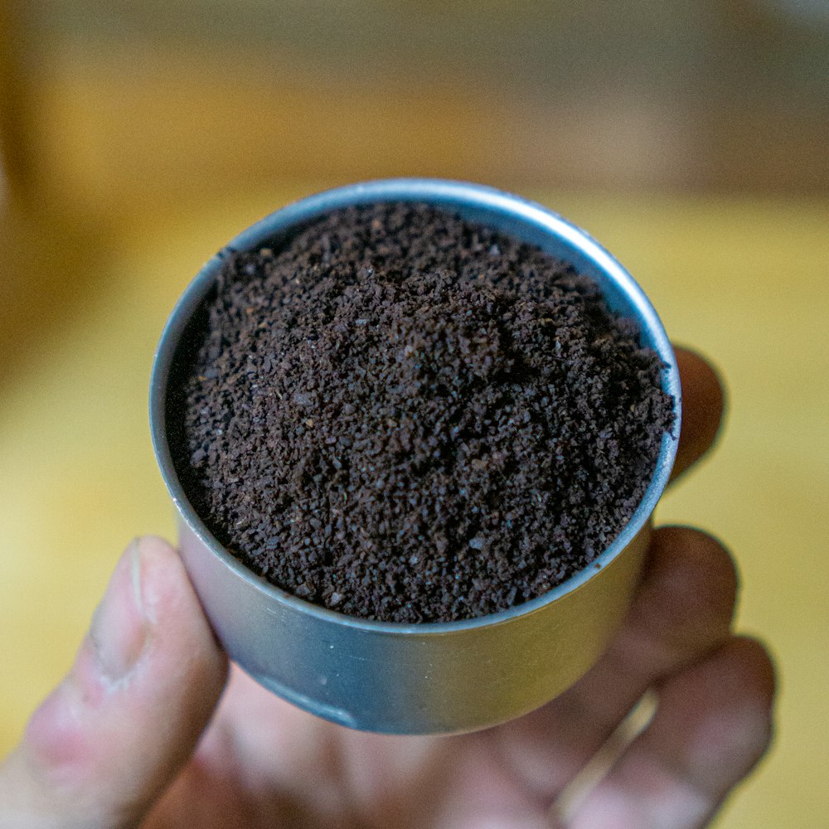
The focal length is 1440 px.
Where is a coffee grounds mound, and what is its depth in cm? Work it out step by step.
Location: (414, 415)
Endpoints: (182, 395), (659, 440)
Size in the image = sqrt((659 - 182)^2 + (440 - 395)^2) = 479 px
Actual size: about 6.0 cm
Depth = focal length * actual size / size in the image = 1440 * 6.0 / 479 = 18.0 cm
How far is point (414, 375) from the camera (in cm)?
17.7
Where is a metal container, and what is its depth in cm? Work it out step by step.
Location: (419, 652)
Endpoints: (390, 730), (465, 183)
Size in the image = sqrt((465 - 390)^2 + (730 - 183)^2) = 552 px
Actual size: about 6.9 cm
Depth = focal length * actual size / size in the image = 1440 * 6.9 / 552 = 18.0 cm
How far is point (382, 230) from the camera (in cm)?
20.3
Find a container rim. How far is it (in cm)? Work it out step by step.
Location: (439, 199)
Endpoints: (149, 394), (676, 361)
Size in the image = sqrt((676 - 149)^2 + (394 - 361)^2) = 528 px
Actual size: about 7.2 cm
Depth = focal length * actual size / size in the image = 1440 * 7.2 / 528 = 19.6 cm
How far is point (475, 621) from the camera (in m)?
0.170
